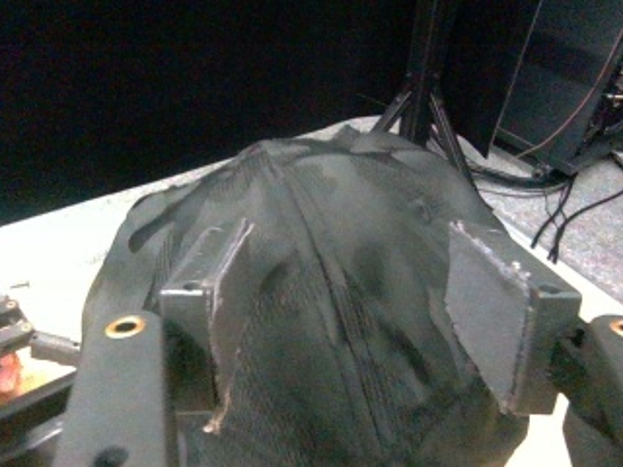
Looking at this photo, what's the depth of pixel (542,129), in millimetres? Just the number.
1399
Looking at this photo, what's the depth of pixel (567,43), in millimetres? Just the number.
1208
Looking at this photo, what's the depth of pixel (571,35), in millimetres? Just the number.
1187
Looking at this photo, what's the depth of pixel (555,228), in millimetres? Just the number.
1366
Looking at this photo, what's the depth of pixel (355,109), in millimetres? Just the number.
1485
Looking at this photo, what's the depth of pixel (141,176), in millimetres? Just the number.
1261
